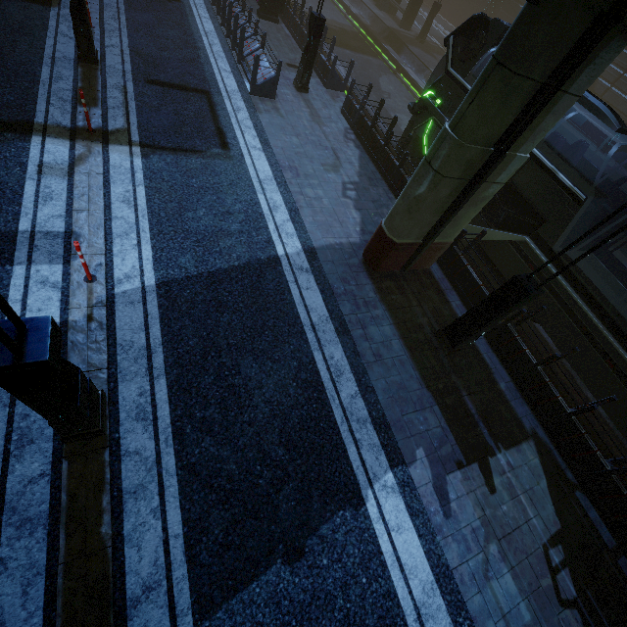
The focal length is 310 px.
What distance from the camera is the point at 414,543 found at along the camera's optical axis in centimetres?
521

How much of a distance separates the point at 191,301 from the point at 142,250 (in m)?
1.61

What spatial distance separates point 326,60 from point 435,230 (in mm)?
13406

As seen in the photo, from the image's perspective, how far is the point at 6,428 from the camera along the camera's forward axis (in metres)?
4.36

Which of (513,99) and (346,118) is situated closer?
(513,99)

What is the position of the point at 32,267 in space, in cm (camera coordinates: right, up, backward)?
(-510, 83, -570)

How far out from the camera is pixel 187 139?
9.15m

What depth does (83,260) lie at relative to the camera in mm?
5461

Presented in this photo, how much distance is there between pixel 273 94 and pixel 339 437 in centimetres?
1259

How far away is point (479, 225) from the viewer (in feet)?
32.5

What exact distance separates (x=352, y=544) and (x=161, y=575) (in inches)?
107

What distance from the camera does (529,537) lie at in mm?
5891

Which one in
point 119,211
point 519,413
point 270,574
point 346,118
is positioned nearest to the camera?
point 270,574

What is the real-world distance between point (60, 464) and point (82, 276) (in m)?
3.28

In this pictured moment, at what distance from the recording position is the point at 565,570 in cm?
577

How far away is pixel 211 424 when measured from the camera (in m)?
5.21

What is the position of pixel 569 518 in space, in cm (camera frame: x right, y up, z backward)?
(520, -417, -637)

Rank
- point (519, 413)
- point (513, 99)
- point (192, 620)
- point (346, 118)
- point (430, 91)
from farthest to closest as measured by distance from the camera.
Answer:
1. point (346, 118)
2. point (430, 91)
3. point (519, 413)
4. point (513, 99)
5. point (192, 620)

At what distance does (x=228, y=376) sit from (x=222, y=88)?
11.1m

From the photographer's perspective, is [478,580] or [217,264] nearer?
[478,580]

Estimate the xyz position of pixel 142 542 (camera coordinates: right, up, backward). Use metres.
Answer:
(-2.27, -3.04, -4.17)

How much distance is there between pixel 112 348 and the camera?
540 cm
